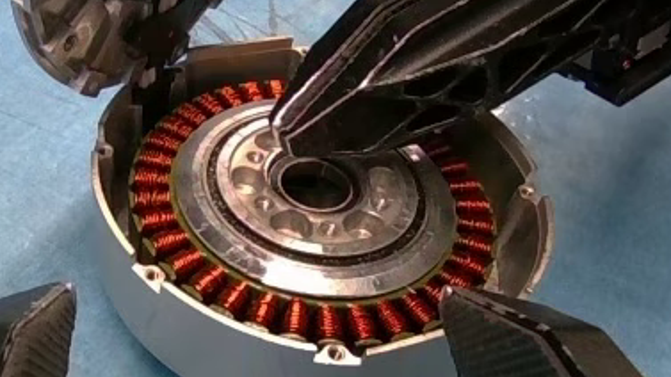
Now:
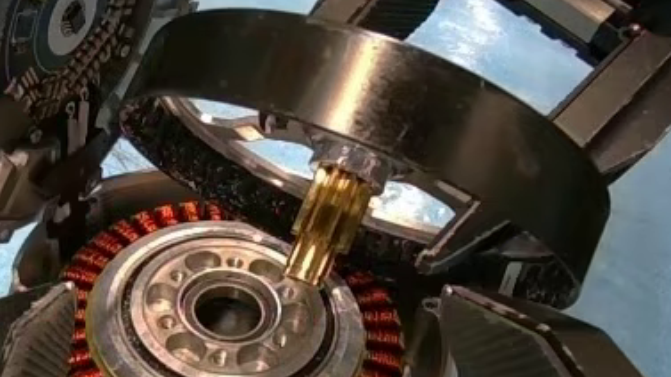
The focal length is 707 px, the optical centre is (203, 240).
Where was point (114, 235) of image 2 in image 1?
[198, 107]
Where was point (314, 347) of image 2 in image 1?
[403, 225]
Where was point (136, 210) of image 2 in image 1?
[220, 84]
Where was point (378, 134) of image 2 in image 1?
moved
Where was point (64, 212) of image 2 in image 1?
[150, 77]
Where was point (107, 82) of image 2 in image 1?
out of view
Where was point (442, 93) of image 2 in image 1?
moved
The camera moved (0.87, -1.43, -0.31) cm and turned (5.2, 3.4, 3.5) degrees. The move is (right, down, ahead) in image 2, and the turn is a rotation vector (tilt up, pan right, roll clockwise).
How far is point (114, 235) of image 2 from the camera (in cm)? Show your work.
In image 1: (198, 107)
Lens distortion: small
Without the rotation = (198, 107) rotated by (-5.2, -3.4, -3.5) degrees = (150, 174)
Shift in y = 174 - 235 = -61 px
Pixels from centre = 174 - 240 = -66 px
Depth = (focal length * move down - pixels from centre * move ahead) / shift = (707 * (-1.43) - (-66) * (-0.31)) / (-61) = (-1011.01 - 20.46) / (-61) = -1031.47 / (-61) = 16.9 cm
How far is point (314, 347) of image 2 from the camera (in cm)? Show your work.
In image 1: (403, 225)
Lens distortion: small
Without the rotation = (403, 225) rotated by (-5.2, -3.4, -3.5) degrees = (359, 278)
Shift in y = 278 - 347 = -69 px
Pixels from centre = 278 - 240 = 38 px
Depth = (focal length * move down - pixels from centre * move ahead) / shift = (707 * (-1.43) - 38 * (-0.31)) / (-69) = (-1011.01 - (-11.78)) / (-69) = -999.23 / (-69) = 14.5 cm
